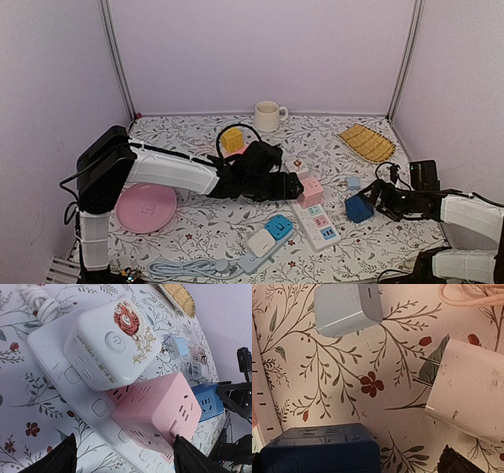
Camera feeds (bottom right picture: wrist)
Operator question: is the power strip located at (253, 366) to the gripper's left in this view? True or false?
True.
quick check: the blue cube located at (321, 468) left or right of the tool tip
left
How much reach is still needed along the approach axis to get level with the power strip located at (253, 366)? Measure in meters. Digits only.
0.143
